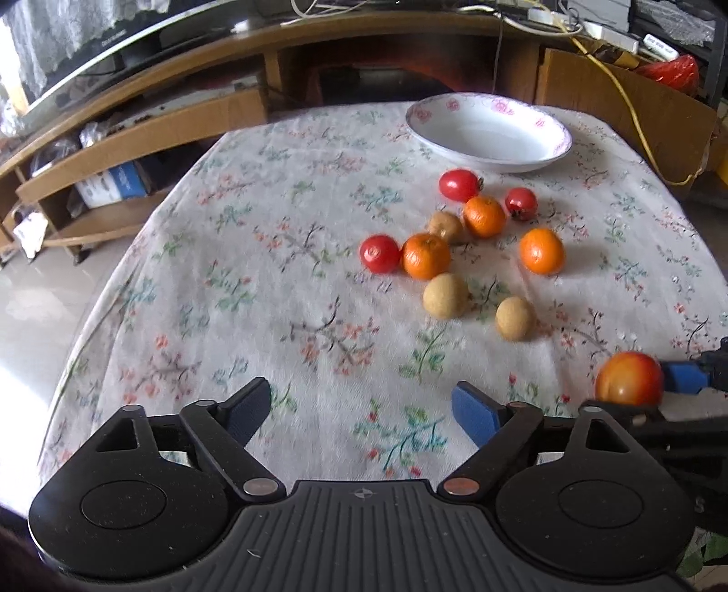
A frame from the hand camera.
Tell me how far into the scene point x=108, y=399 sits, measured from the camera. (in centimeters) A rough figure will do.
17 cm.
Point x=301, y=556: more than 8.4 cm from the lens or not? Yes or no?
No.
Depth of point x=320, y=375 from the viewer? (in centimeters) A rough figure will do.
18 cm.
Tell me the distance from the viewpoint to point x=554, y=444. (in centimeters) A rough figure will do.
8 cm.
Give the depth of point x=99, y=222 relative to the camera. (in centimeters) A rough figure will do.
58 cm.
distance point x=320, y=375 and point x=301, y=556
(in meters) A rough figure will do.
0.14 m.
